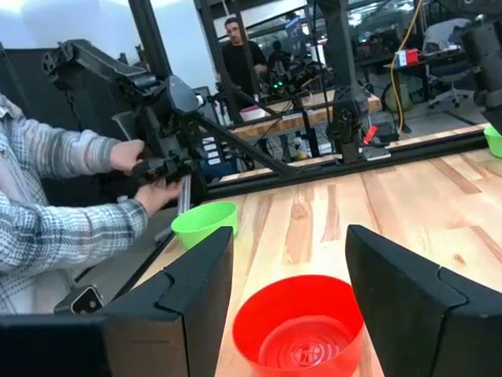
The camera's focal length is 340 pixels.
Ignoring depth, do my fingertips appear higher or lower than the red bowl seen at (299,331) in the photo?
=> The fingertips are higher in the photo.
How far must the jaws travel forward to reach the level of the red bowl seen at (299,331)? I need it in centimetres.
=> The red bowl seen at (299,331) is 17.6 centimetres ahead.
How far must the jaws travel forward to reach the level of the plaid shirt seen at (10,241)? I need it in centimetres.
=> The plaid shirt seen at (10,241) is 26.6 centimetres ahead.
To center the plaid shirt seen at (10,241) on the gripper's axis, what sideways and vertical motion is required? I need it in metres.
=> The alignment correction needed for the plaid shirt seen at (10,241) in the gripper's own frame is 0.322 metres left and 0.149 metres down.
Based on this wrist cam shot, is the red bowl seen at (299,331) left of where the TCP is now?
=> no
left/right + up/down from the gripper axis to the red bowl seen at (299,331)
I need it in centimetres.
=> The in-plane displacement from the gripper axis to the red bowl seen at (299,331) amounts to 2.4 centimetres right and 20.1 centimetres down.
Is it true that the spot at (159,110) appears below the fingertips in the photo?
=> No.
